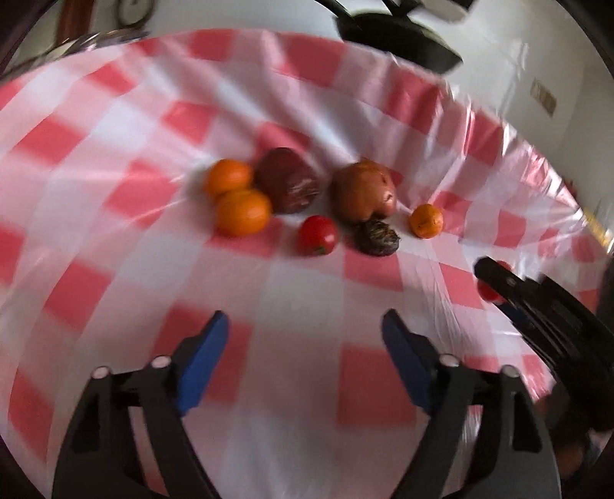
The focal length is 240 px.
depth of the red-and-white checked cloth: 13.9 centimetres
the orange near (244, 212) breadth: 4.5 centimetres
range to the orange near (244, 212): 17.1 centimetres
